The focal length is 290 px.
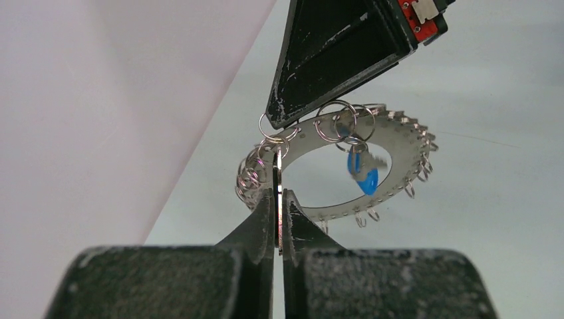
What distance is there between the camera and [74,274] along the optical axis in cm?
3.3

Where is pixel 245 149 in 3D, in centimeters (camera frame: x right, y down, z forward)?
(-8.3, -2.1, 61.2)

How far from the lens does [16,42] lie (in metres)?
0.441

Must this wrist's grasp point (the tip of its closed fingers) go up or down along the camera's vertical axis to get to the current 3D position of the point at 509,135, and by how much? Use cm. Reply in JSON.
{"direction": "up", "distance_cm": 5.0}

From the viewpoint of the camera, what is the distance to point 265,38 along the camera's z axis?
0.737 m

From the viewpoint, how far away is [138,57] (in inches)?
22.49

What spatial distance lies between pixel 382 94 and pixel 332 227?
9.43 inches

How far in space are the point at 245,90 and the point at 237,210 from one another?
0.995 feet

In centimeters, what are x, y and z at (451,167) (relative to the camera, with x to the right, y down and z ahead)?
(22.6, 1.0, 38.2)

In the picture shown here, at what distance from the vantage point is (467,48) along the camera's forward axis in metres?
0.435

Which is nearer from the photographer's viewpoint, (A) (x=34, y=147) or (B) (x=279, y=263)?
(B) (x=279, y=263)

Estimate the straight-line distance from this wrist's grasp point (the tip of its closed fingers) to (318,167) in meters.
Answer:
0.351

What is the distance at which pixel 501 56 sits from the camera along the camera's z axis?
1.325 ft

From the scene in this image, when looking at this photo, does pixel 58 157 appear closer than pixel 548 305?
No

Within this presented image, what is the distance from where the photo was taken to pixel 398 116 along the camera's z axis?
17.4 centimetres

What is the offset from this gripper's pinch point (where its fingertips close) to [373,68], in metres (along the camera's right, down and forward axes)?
(0.044, -0.063, -0.013)

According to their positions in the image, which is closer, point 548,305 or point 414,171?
point 414,171

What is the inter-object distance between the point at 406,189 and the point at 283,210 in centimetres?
33.7

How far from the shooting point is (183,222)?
2.055ft

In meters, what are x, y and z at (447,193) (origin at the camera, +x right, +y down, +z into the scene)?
(0.214, 0.044, 0.373)

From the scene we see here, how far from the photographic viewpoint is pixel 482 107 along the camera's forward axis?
391 millimetres

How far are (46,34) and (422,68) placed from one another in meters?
0.617

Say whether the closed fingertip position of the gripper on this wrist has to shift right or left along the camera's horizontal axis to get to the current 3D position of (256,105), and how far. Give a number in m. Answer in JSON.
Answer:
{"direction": "left", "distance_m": 0.061}

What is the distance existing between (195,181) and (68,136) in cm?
25.3

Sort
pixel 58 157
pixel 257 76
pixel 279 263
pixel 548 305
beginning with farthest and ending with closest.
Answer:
1. pixel 257 76
2. pixel 58 157
3. pixel 548 305
4. pixel 279 263

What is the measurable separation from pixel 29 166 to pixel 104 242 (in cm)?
21.2

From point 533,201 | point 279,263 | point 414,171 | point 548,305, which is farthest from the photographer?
point 533,201
